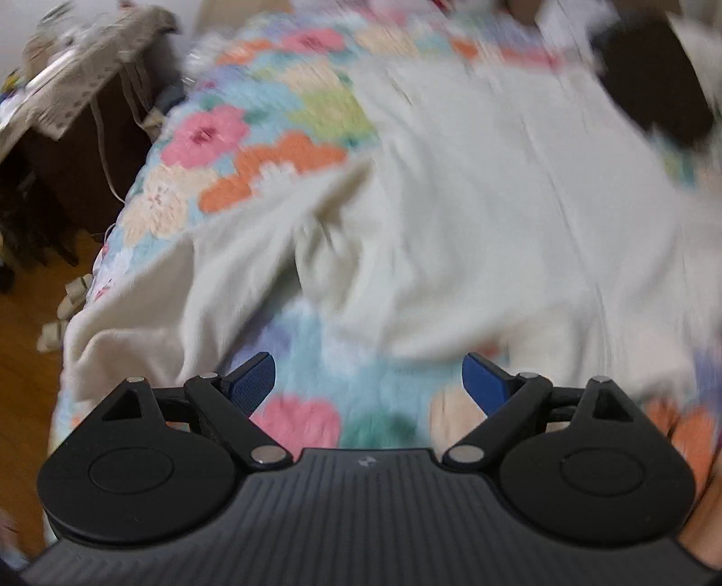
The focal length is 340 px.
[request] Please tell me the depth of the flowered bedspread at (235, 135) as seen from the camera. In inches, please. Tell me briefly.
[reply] The flowered bedspread at (235, 135) is at a depth of 18.3 inches.
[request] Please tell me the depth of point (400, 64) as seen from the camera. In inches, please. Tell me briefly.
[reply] Point (400, 64) is at a depth of 20.7 inches.
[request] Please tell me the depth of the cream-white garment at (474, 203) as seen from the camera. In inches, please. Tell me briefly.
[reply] The cream-white garment at (474, 203) is at a depth of 13.9 inches.
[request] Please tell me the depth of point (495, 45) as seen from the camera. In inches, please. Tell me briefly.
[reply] Point (495, 45) is at a depth of 23.5 inches.
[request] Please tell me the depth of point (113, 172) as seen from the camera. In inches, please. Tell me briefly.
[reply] Point (113, 172) is at a depth of 33.3 inches.
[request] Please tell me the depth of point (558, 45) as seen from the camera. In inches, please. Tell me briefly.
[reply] Point (558, 45) is at a depth of 23.4 inches.
